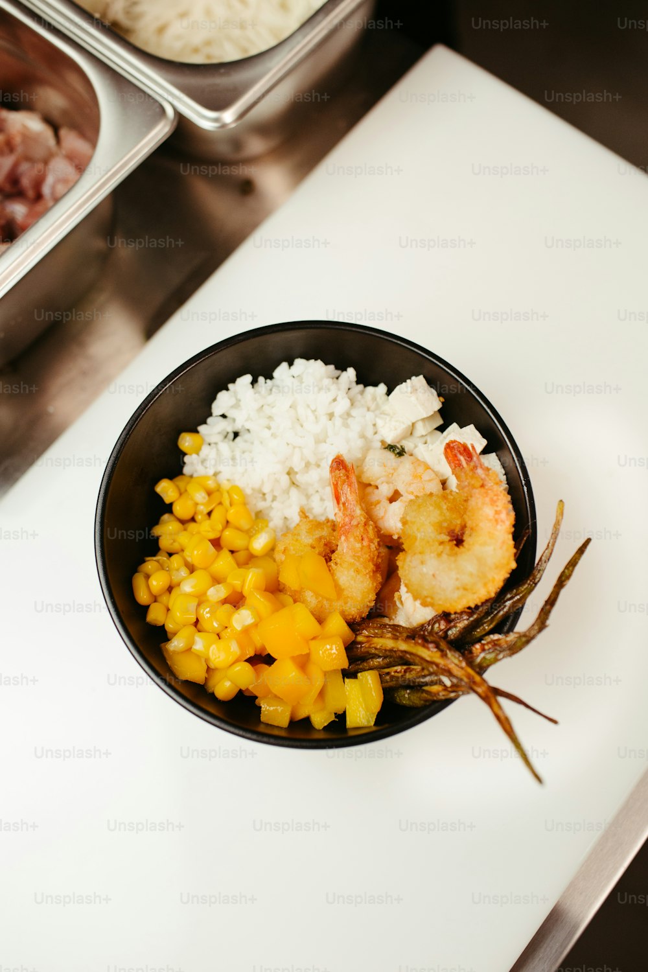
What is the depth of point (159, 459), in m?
0.54
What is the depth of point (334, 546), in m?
0.53
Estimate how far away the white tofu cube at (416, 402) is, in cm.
54.6
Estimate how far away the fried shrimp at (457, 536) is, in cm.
50.3
